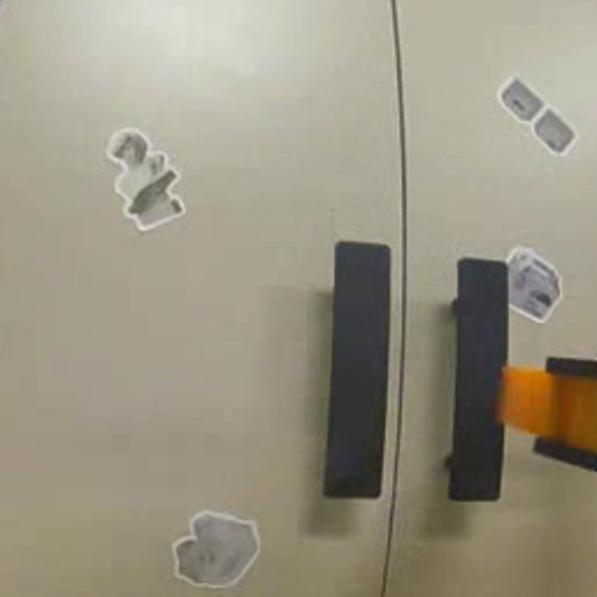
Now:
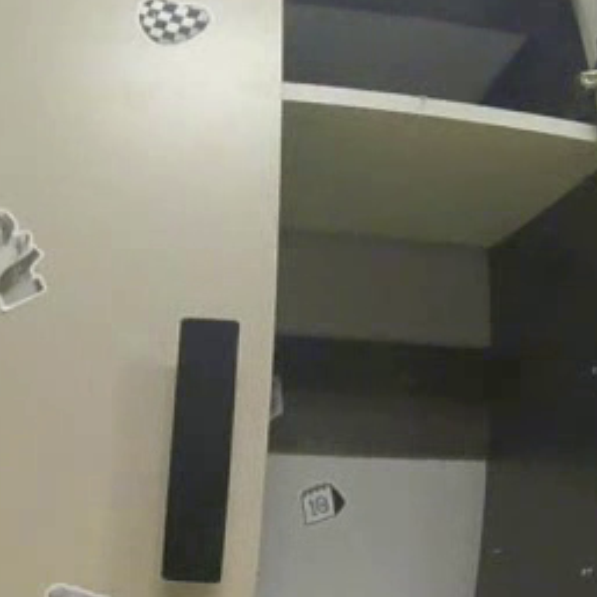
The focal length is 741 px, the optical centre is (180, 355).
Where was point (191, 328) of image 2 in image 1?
[345, 251]
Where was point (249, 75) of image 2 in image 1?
[365, 20]
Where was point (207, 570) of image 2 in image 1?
[367, 492]
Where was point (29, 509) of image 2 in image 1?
[175, 436]
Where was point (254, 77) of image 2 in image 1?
[369, 22]
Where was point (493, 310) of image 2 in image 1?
hidden
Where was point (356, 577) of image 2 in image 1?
hidden
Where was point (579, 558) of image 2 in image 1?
out of view
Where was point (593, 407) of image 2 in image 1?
out of view
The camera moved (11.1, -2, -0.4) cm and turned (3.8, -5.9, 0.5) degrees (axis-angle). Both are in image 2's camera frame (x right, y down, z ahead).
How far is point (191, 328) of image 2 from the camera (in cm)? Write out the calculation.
In image 1: (345, 251)
Lens distortion: too large to triangulate
Depth ~ 34.5 cm
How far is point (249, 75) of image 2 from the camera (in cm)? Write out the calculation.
In image 1: (365, 20)
Lens distortion: too large to triangulate
Depth ~ 40.5 cm
